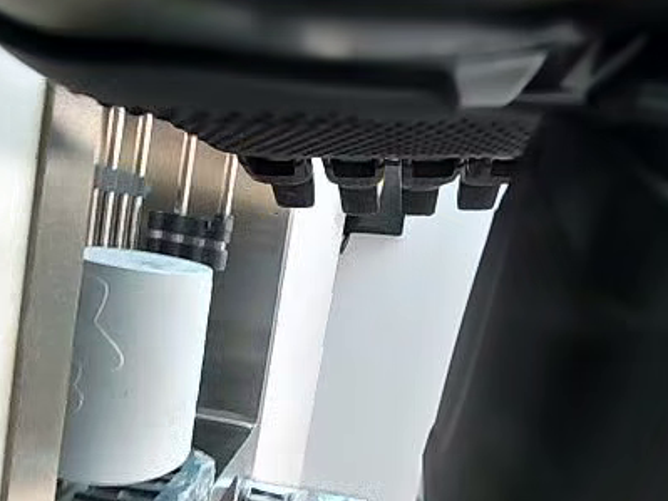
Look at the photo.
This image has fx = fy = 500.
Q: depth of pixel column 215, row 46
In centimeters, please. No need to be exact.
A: 5 centimeters
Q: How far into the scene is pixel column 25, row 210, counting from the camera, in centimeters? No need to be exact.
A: 15 centimeters
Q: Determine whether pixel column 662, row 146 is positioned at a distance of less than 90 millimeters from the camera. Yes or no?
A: Yes
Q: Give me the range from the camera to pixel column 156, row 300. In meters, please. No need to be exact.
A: 0.27 meters
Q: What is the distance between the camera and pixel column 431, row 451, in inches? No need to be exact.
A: 3 inches
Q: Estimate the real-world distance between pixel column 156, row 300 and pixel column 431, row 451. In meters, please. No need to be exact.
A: 0.23 meters
